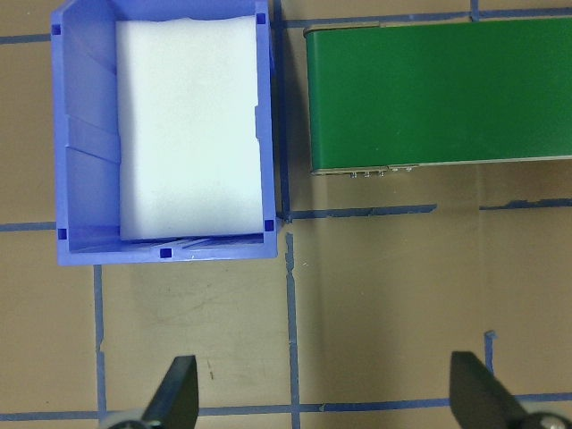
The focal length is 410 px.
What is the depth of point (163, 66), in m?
0.50
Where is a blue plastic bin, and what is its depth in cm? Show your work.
Location: (88, 154)
Edges: (55, 133), (271, 126)
Size in the image = √((271 - 55)² + (133 - 126)²) = 216 px
Actual size ≈ 21.3 cm
Depth = focal length × actual size / size in the image = 410 × 21.3 / 216 = 40.4 cm
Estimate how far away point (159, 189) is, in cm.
49.7
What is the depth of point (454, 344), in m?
0.51
